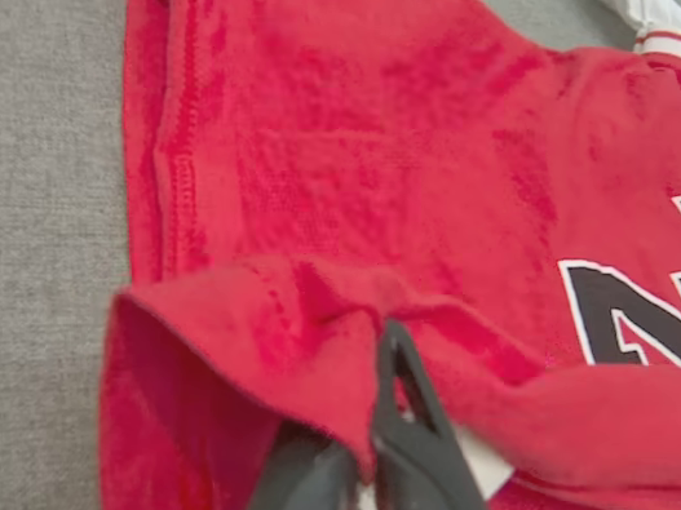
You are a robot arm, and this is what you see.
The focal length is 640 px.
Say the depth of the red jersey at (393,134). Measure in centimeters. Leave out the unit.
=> 19.3
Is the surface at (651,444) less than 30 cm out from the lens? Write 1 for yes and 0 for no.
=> 1
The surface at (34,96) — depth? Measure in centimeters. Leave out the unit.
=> 16.1
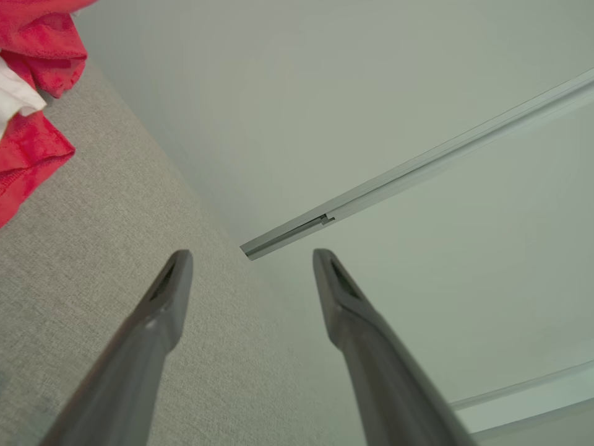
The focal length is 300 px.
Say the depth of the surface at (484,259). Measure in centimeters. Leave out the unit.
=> 82.8
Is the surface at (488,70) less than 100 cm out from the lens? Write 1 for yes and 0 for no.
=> 1
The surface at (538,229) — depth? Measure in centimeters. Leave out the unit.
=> 76.6
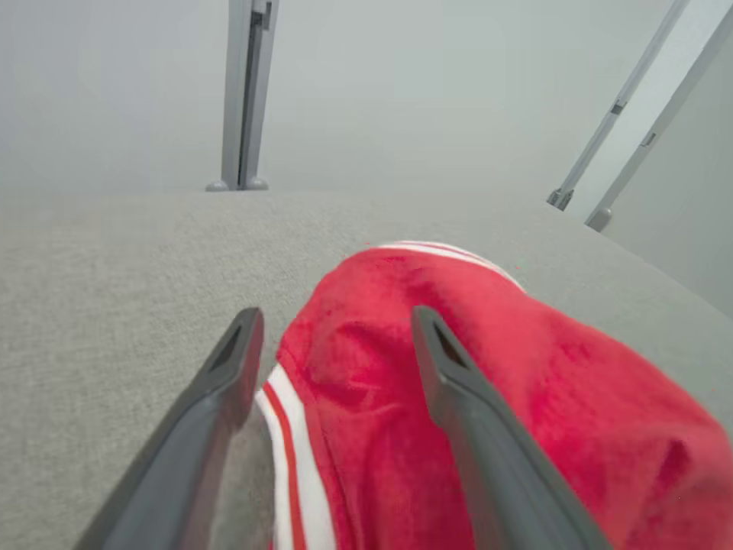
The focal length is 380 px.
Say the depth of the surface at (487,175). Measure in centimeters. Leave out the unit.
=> 92.4
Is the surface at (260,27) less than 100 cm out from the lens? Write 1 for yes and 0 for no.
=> 1
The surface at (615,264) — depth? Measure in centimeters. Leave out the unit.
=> 48.7
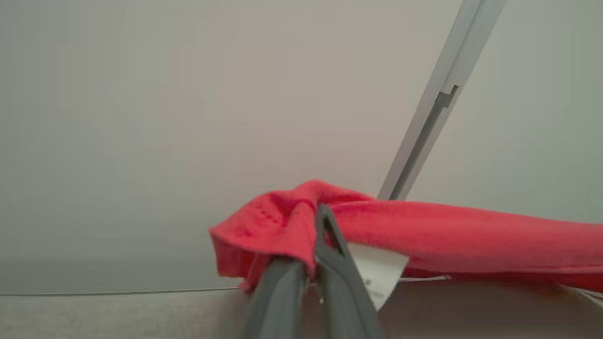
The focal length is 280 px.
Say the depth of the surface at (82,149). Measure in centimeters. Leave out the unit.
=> 29.0
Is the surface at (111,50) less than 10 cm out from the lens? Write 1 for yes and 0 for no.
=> 0
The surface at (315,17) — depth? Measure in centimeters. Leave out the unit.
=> 28.3
